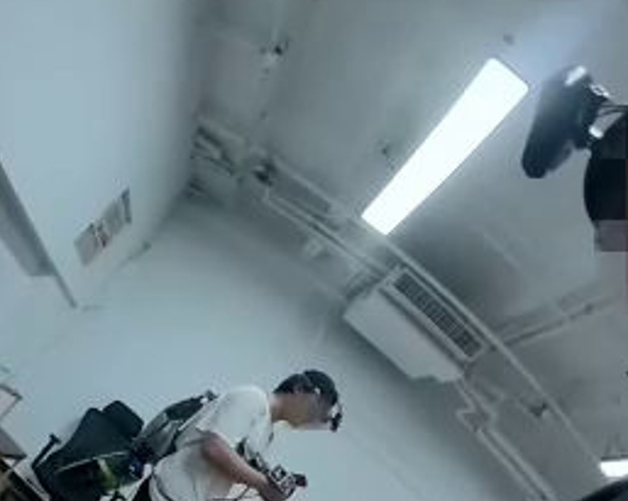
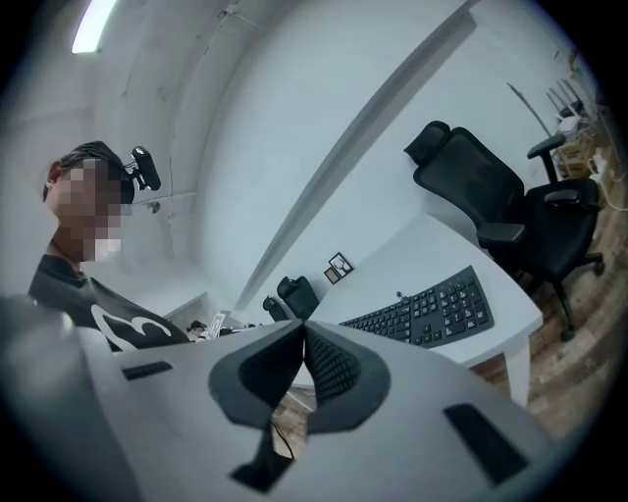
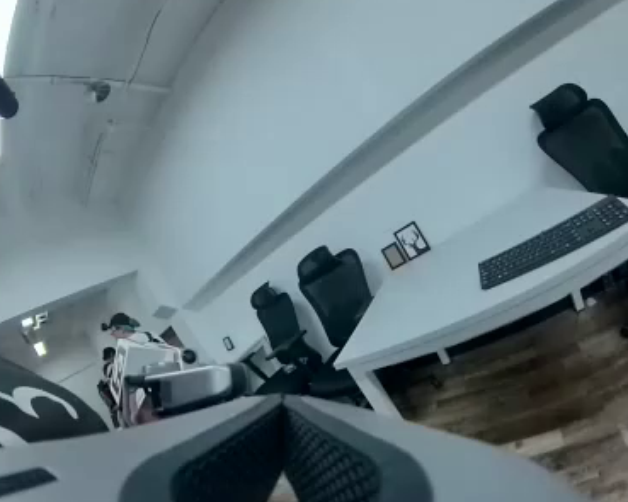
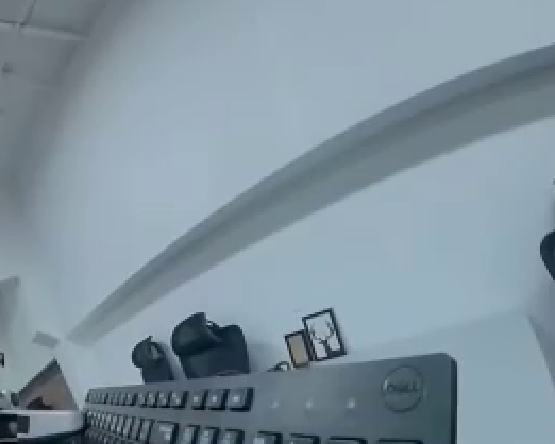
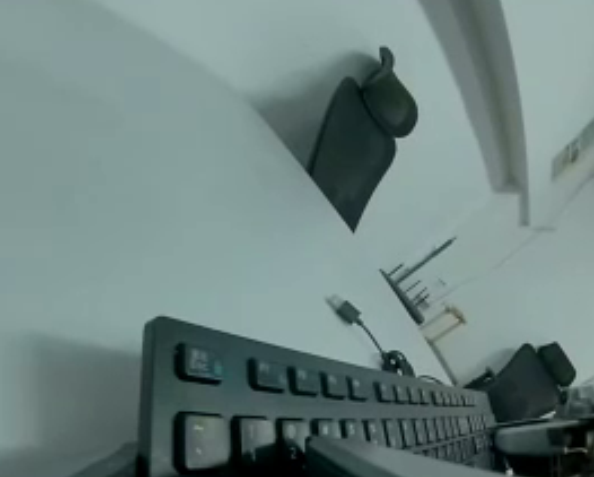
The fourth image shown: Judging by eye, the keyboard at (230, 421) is 0.12 m from the camera.
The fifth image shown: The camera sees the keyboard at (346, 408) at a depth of 0.13 m.
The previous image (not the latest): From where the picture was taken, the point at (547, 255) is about 0.51 m away.
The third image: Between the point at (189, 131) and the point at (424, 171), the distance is 1.78 m.
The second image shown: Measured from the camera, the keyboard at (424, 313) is 0.23 m away.
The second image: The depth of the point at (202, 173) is 1.62 m.
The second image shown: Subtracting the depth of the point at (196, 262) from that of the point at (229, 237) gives -0.93 m.
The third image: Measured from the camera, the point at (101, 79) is 1.34 m away.
